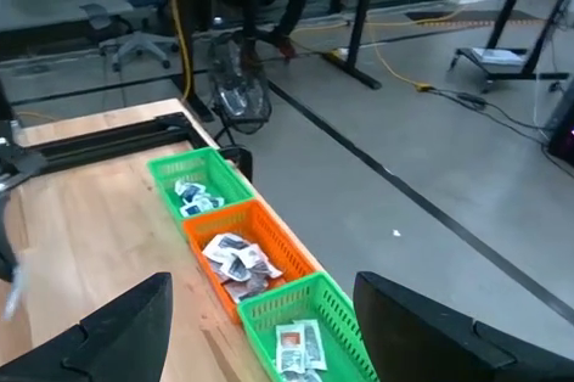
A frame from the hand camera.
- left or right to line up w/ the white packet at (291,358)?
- Right
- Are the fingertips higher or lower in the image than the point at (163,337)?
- Higher
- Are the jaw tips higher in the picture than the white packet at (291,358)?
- Yes
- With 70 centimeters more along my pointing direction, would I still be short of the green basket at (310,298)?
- No
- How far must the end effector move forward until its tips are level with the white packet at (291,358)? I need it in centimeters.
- 24.3 centimeters
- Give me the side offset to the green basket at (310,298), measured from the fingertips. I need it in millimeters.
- Right 79 millimeters
